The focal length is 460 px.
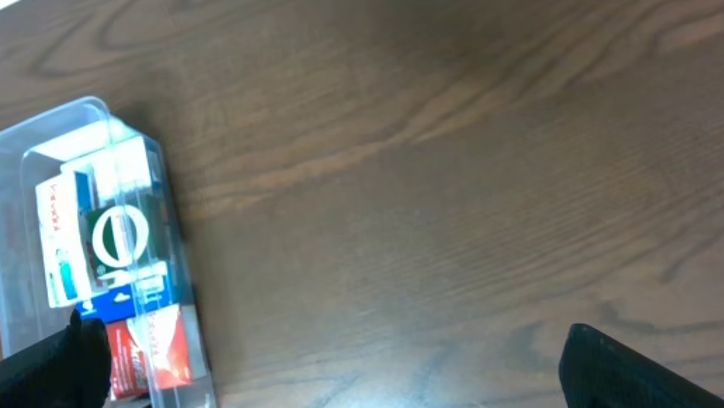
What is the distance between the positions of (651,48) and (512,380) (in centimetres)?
30.8

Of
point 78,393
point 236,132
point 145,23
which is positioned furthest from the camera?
point 145,23

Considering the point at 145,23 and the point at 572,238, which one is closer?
the point at 572,238

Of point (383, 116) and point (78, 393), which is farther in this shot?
point (383, 116)

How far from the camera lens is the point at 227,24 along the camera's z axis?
1.564 ft

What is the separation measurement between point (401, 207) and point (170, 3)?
34.6 cm

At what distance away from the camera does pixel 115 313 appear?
406 millimetres

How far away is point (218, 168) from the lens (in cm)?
45.6

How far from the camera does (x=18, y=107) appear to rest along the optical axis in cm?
50.8

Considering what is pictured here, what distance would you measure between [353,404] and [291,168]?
0.223 m

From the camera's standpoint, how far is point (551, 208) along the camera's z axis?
0.400 metres

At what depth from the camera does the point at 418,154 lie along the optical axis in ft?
1.393

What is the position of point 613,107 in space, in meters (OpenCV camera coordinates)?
(0.217, -0.083, 0.402)

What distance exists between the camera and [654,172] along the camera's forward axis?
1.282 feet

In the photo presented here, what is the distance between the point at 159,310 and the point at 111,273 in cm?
5.4

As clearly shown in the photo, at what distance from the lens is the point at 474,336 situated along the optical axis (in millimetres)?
396

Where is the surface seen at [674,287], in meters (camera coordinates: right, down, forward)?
(0.248, 0.066, 0.377)

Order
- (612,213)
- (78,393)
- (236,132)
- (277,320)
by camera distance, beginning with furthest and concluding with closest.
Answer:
(236,132), (277,320), (612,213), (78,393)

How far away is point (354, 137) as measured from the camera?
43.7 centimetres

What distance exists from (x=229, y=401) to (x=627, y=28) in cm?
49.3

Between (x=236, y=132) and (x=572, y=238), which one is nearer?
(x=572, y=238)

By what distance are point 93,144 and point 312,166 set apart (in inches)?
8.51

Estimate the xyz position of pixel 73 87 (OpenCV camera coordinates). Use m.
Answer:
(-0.331, -0.133, 0.498)
